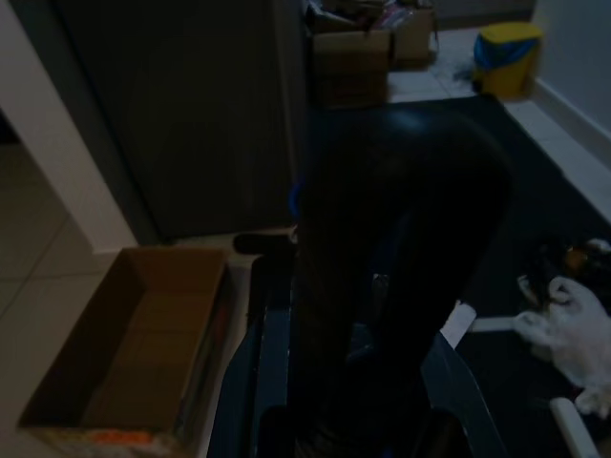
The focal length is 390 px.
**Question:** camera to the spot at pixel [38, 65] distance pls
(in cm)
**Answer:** 64.1

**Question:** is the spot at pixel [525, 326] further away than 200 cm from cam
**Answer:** no

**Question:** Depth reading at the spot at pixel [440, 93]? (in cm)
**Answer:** 157.5

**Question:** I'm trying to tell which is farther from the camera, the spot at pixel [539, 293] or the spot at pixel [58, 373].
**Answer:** spot at pixel [539, 293]

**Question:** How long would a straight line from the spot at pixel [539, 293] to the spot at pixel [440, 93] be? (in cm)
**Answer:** 106.8

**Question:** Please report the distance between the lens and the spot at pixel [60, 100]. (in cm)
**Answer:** 68.2

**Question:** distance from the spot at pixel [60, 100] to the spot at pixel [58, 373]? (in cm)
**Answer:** 46.7

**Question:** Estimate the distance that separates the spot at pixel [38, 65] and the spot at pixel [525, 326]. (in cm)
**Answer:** 96.6

